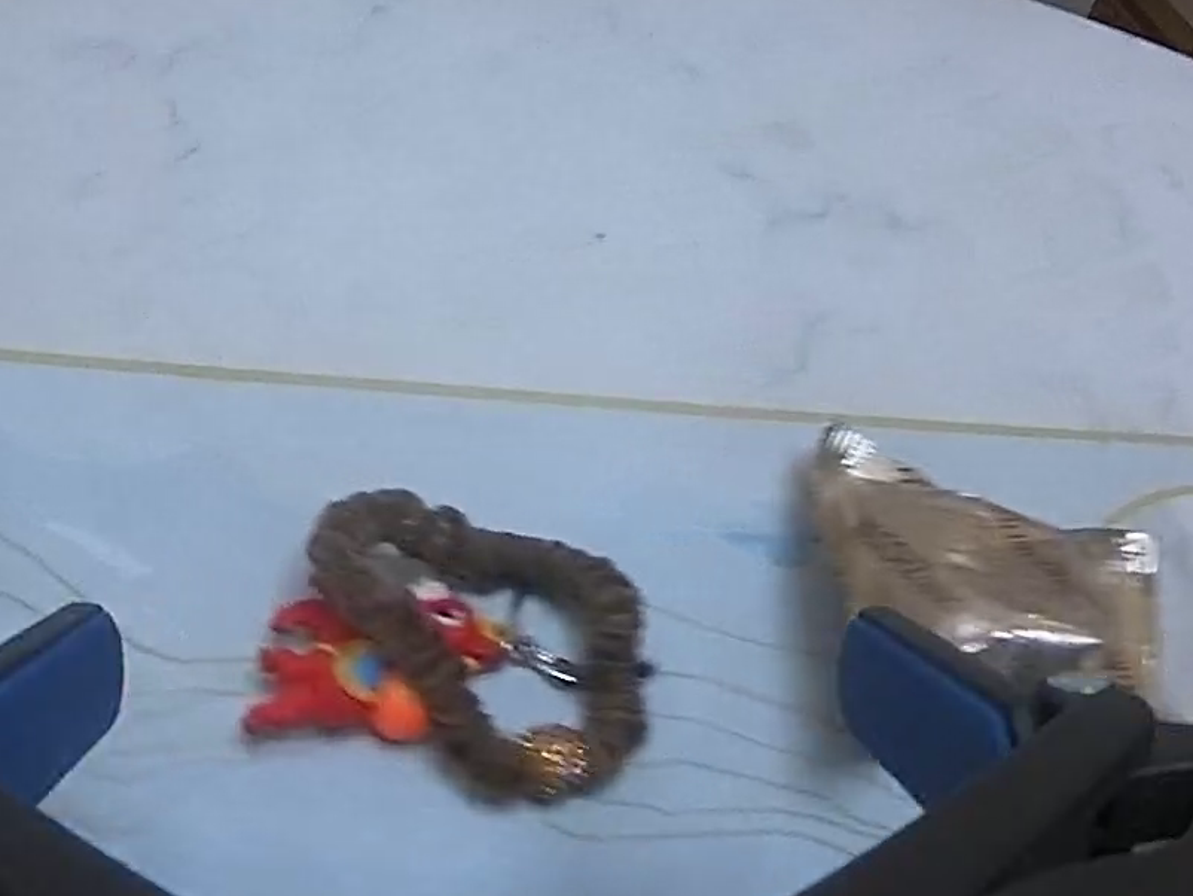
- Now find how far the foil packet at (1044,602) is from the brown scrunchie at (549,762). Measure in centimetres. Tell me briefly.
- Close to 11.4 centimeters.
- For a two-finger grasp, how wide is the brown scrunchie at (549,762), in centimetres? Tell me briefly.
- 7.4 centimeters
